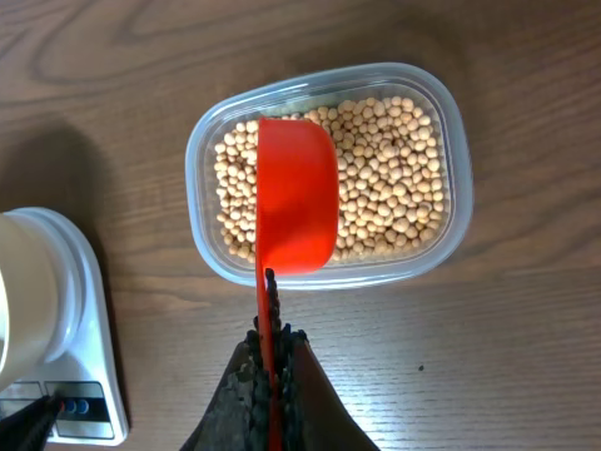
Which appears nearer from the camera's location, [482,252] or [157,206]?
[482,252]

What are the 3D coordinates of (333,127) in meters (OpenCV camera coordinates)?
(0.019, -0.058, 0.242)

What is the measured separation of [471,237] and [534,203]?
4.1 centimetres

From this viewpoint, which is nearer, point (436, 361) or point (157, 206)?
point (436, 361)

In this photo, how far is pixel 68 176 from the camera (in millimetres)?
361

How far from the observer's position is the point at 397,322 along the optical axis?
0.956 ft

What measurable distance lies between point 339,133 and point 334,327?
0.143 meters

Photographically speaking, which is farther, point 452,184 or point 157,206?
point 157,206

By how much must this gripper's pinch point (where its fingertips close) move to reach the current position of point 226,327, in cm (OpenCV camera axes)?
(-5.1, 4.8, 23.1)

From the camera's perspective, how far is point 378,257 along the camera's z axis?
0.235 meters

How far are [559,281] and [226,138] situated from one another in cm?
22.5

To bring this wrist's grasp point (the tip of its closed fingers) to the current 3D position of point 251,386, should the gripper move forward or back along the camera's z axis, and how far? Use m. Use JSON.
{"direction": "back", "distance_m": 0.025}

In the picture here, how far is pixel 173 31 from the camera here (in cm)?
32.8

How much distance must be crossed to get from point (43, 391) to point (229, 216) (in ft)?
0.886

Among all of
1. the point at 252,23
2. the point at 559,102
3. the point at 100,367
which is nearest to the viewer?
the point at 559,102

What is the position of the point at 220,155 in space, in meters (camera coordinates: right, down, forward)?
(-0.051, -0.044, 0.255)

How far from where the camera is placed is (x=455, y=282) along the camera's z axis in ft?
0.922

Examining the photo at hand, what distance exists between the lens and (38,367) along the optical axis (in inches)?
13.87

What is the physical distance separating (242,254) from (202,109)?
14.0cm

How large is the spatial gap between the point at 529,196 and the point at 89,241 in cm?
35.0

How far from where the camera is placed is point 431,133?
0.738 feet

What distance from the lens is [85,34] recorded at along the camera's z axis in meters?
0.351

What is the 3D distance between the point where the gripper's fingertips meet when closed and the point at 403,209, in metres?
0.158

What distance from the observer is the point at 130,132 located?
34.2 centimetres

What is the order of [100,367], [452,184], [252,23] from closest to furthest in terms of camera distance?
1. [452,184]
2. [252,23]
3. [100,367]

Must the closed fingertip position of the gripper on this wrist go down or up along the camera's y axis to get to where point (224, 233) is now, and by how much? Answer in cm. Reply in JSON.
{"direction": "up", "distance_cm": 2.9}

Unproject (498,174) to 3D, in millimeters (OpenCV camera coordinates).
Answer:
(126, -33, 272)
